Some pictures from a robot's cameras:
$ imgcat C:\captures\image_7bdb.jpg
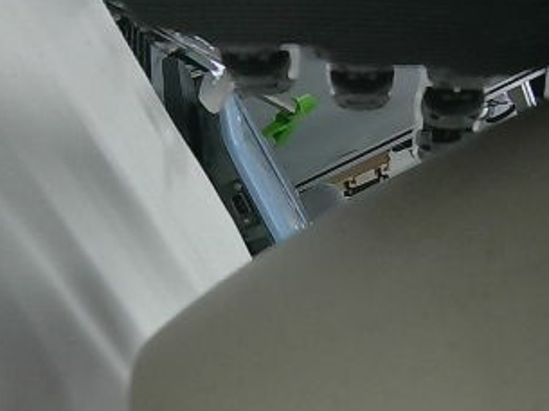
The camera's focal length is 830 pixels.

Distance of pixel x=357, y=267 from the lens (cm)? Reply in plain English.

Approximately 11.3 cm.

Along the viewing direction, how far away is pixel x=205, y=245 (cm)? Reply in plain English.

It's 37.9 cm away.

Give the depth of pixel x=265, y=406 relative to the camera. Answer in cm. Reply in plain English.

Roughly 11.6 cm from the viewpoint.

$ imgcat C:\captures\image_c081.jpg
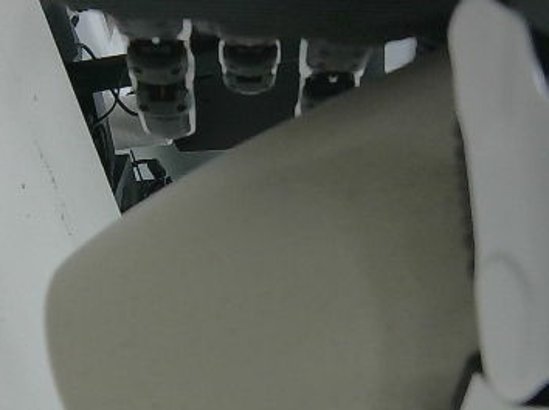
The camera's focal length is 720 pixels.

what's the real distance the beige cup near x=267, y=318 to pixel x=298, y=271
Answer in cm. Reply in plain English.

Roughly 0.9 cm.

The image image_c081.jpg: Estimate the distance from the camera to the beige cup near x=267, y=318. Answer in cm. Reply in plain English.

11.1 cm or so.

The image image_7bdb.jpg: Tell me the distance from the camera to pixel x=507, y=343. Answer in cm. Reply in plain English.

Pixel x=507, y=343 sits about 10.0 cm away.

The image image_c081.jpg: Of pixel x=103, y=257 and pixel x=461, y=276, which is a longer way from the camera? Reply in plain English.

I think pixel x=103, y=257.

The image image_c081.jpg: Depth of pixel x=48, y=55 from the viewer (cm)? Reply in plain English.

Around 65.3 cm.

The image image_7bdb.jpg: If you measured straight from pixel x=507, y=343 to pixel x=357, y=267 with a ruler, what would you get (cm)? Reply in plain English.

The distance is about 2.3 cm.

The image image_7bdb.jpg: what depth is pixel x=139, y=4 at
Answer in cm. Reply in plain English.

Looks like 9.2 cm.

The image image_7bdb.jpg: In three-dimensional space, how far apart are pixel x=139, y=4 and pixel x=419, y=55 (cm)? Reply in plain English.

Just about 3.1 cm.

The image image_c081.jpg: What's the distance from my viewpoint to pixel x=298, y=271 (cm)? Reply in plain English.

Its depth is about 11.0 cm.

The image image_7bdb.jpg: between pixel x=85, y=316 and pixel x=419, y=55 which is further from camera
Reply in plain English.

Pixel x=85, y=316 is further away.

